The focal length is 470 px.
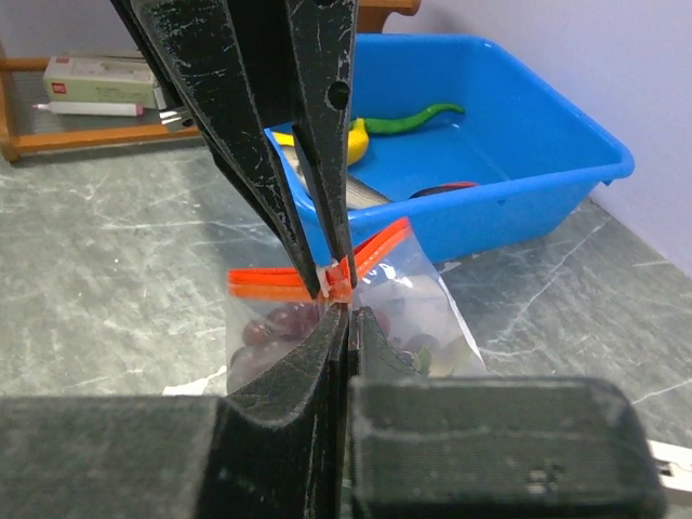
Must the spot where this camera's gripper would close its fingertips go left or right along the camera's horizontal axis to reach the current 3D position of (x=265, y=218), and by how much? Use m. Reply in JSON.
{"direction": "left", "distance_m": 0.032}

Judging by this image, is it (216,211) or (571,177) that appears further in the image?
(216,211)

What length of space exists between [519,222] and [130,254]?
39.2 centimetres

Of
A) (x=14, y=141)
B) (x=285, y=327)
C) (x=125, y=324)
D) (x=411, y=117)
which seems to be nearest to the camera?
(x=285, y=327)

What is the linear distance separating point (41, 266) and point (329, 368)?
16.30 inches

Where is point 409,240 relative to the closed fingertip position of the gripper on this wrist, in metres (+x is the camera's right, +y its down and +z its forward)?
(0.026, -0.026, 0.055)

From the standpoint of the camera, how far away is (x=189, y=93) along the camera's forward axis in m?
0.136

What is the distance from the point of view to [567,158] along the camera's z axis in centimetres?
54.9

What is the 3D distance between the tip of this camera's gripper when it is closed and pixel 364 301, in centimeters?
3.9

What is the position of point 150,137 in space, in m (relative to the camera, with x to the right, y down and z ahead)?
(-0.223, -0.139, 0.545)

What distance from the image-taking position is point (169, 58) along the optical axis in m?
0.127

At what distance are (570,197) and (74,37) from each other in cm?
62.1

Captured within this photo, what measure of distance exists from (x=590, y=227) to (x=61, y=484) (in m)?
0.668

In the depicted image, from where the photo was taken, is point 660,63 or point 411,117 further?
point 411,117

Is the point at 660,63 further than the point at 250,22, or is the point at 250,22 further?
the point at 660,63

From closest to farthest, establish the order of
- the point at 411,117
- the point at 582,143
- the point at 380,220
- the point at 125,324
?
the point at 380,220 → the point at 125,324 → the point at 582,143 → the point at 411,117

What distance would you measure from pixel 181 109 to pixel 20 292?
1.004 ft

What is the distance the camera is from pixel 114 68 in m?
0.559

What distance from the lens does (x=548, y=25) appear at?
63.0 cm

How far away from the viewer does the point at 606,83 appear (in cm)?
59.0

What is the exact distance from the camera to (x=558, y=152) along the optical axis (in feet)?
1.833

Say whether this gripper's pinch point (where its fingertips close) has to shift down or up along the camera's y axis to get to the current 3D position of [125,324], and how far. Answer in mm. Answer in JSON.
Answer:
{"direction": "down", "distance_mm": 36}

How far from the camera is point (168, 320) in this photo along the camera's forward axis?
408 mm

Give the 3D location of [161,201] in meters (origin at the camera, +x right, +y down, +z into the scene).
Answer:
(-0.193, -0.061, 0.501)

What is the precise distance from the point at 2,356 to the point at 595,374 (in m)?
0.509

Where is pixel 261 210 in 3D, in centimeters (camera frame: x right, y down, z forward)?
(-3.2, -1.8, 17.8)

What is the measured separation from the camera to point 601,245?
1.901 ft
